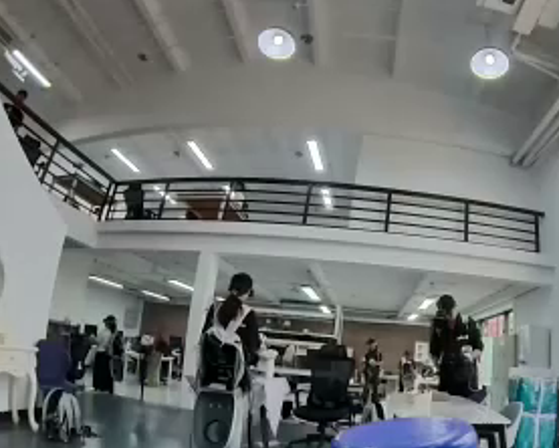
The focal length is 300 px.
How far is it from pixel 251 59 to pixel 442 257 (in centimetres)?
531.4

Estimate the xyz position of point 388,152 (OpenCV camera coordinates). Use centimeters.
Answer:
(183.6, -134.5, 534.5)

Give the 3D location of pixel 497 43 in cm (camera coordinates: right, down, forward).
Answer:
(292.9, -304.7, 380.3)

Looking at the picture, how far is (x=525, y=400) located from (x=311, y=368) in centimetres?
252.2

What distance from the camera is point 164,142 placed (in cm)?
841.8

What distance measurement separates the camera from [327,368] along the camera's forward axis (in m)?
3.164

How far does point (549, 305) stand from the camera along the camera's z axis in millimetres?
3242

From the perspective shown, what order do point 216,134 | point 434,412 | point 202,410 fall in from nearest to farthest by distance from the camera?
point 434,412
point 202,410
point 216,134

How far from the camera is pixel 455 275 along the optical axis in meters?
3.943

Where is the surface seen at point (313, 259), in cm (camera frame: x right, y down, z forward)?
(48.1, 50.2, 450.9)

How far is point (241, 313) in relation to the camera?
2.338 m

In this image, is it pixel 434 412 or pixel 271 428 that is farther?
pixel 271 428

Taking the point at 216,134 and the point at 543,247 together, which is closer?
the point at 543,247

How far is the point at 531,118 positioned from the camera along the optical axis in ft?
15.165

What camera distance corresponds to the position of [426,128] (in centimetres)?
520.6

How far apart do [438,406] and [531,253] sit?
11.624 ft

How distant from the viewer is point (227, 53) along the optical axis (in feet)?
21.564

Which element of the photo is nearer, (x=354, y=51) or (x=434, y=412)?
(x=434, y=412)

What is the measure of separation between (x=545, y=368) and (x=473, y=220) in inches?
106.34

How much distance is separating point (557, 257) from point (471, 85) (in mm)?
3520

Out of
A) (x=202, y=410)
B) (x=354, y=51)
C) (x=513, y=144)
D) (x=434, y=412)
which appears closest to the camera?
(x=434, y=412)

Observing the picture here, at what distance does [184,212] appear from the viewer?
19.841 ft

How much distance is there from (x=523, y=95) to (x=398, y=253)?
389.4cm
